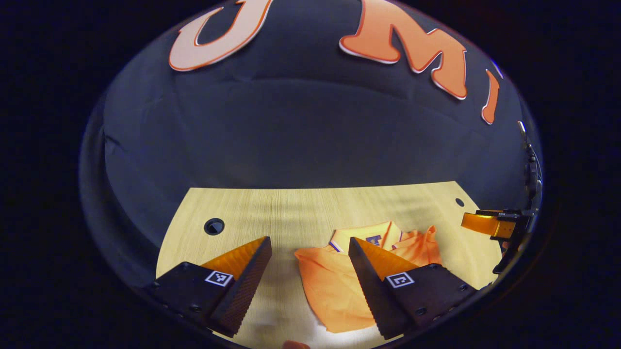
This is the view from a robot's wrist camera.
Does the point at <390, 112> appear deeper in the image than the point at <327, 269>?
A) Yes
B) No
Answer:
A
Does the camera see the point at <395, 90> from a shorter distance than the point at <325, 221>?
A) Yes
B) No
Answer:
A
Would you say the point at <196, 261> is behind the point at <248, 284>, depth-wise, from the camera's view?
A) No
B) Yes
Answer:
B
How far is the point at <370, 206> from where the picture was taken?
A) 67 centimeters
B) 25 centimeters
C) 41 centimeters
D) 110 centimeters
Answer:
C
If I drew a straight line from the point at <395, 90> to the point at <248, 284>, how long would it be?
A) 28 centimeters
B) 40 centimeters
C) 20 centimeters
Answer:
B
